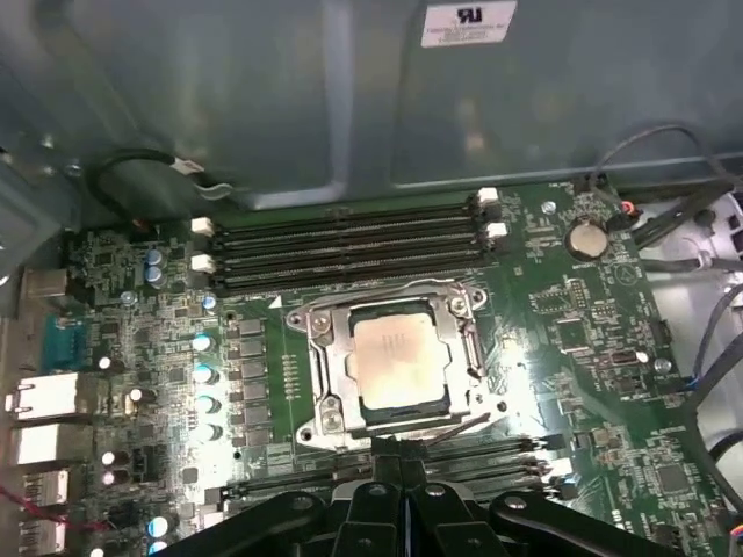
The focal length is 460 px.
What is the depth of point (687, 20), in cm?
16.5
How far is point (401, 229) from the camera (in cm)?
24.9
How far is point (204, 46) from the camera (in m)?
0.153
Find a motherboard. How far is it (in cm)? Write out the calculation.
Position in the image: (221, 366)
Edges: (24, 370), (676, 368)
Size in pixels = √((676 - 24)² + (370 - 368)²) = 652 px
Actual size ≈ 31.2 cm
Distance from the camera = focal length · actual size / size in pixels = 460 · 31.2 / 652 = 22.0 cm
